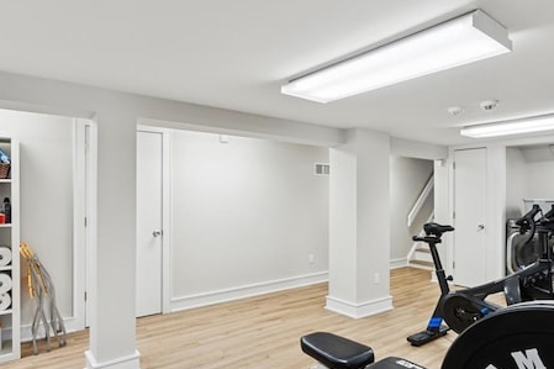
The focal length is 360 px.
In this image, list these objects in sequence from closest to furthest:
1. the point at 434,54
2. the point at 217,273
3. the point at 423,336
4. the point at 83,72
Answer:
the point at 434,54
the point at 83,72
the point at 423,336
the point at 217,273

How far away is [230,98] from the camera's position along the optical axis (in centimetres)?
304

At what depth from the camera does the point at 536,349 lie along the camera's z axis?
78 cm

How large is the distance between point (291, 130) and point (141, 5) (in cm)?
246

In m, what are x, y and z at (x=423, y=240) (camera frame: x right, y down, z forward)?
(1.48, 0.57, 3.57)

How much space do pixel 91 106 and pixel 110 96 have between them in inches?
6.2

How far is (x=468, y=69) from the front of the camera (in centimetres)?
233

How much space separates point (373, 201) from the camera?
4.41 meters

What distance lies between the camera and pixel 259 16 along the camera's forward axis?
1672 millimetres

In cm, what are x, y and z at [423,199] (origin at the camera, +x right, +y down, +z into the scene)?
(299, 31, 723)

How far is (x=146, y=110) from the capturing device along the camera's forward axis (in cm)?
299

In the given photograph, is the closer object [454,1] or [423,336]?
[454,1]

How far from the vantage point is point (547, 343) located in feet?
2.50

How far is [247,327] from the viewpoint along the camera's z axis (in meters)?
3.88

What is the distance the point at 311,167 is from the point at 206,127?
273 centimetres

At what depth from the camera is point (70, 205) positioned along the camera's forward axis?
12.4 feet

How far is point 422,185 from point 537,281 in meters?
3.62

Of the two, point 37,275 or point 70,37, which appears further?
point 37,275

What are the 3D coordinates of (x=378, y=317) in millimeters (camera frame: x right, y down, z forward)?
(1199, 1580, 4146)

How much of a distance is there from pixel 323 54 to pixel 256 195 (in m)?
3.29

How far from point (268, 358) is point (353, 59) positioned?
252 cm

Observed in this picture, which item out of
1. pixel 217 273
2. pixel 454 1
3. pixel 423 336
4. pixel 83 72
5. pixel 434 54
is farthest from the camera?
pixel 217 273

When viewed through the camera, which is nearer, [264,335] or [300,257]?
[264,335]
